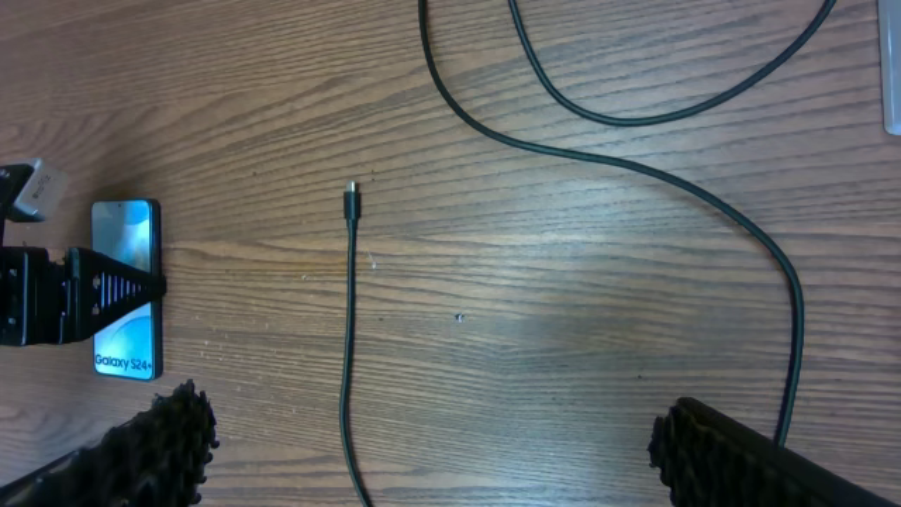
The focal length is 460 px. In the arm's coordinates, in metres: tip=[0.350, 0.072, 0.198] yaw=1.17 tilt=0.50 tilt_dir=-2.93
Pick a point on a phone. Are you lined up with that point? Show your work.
Phone: at (123, 218)
Spot straight below the gripper: (543, 298)
Offset right in the picture: about -0.358 m
Offset up in the picture: about 0.053 m
Picture right, in the arm's axes = (cos(yaw), sin(yaw)) = (cos(1.17), sin(1.17)) = (0.390, 0.921)
Picture up, in the arm's axes = (-sin(yaw), cos(yaw)) = (-0.921, 0.390)
Move = offset right * picture right + offset up * picture up = -0.358 * (0.390, 0.921) + 0.053 * (-0.921, 0.390) = (-0.188, -0.309) m
Goal = tip + move = (0.350, 0.072) + (-0.188, -0.309) = (0.162, -0.237) m
Distance to move = sqrt((-0.188)^2 + (-0.309)^2) = 0.362 m
Lined up (within 0.02 m)? 0.362 >= 0.02, so no
